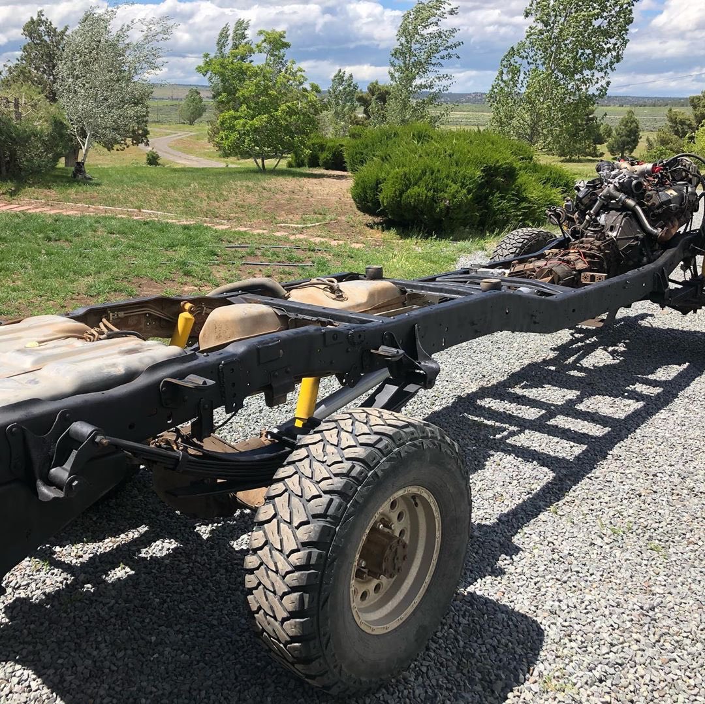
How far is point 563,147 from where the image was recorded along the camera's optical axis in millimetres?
33750

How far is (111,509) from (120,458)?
1.68 meters

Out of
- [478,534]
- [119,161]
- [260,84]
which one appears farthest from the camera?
[119,161]

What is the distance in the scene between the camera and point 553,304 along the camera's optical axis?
14.9ft

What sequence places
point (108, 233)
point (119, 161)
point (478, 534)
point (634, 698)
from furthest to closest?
point (119, 161), point (108, 233), point (478, 534), point (634, 698)

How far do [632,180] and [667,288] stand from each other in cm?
107

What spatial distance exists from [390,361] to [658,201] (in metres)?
4.33

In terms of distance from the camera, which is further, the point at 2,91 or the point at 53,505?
the point at 2,91

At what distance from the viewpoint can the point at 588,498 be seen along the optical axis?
4.09 metres

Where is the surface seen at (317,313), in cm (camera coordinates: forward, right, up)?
(352, -18, 20)

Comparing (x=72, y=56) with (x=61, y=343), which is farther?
(x=72, y=56)

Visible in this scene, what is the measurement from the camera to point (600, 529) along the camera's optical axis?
376 centimetres

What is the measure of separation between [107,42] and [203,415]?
2544cm

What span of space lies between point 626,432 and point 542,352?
195 centimetres

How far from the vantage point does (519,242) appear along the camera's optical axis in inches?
279

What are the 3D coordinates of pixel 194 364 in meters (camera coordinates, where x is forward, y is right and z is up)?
(2.49, -0.57, -0.04)

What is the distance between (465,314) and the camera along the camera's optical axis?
150 inches

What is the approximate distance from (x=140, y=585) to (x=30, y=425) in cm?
141

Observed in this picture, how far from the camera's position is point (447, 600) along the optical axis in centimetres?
281

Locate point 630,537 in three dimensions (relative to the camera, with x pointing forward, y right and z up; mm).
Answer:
(3695, 1494, -999)

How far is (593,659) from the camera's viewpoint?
9.17ft

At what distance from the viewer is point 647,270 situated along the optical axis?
577 cm

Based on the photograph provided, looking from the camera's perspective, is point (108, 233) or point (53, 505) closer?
point (53, 505)
